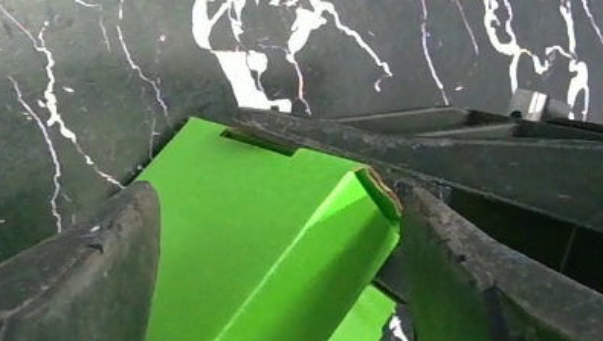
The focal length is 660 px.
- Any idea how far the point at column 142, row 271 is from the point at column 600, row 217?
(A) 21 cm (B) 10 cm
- B
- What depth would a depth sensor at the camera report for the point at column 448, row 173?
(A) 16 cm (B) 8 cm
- A
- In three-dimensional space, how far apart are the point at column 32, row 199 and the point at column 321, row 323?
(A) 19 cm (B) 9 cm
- B
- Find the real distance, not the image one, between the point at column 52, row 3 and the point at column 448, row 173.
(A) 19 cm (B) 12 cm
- B
